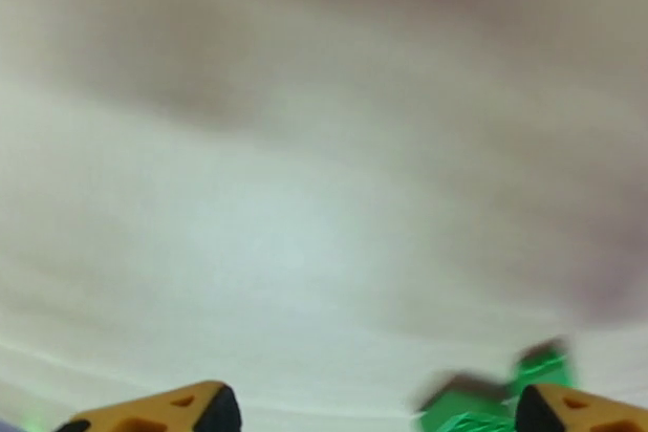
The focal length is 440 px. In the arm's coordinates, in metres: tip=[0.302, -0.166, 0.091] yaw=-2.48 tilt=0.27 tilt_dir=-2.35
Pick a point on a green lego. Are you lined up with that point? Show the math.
Green lego: pixel (462, 419)
Spot straight below the gripper: (319, 229)
Offset right in the picture ≈ 0.065 m
Offset up in the picture ≈ -0.119 m
Picture right, in the arm's axes = (cos(yaw), sin(yaw)) = (cos(-2.48), sin(-2.48)) = (-0.789, -0.614)
Picture up, in the arm's axes = (-sin(yaw), cos(yaw)) = (0.614, -0.789)
Move = offset right × picture right + offset up × picture up = 0.065 × (-0.789, -0.614) + (-0.119) × (0.614, -0.789) = (-0.124, 0.054) m
Goal = tip + move = (0.302, -0.166) + (-0.124, 0.054) = (0.178, -0.112) m
Distance to move = √((-0.124)² + 0.054²) = 0.135 m
Lined up (within 0.02 m)? 0.135 ≥ 0.02, so no
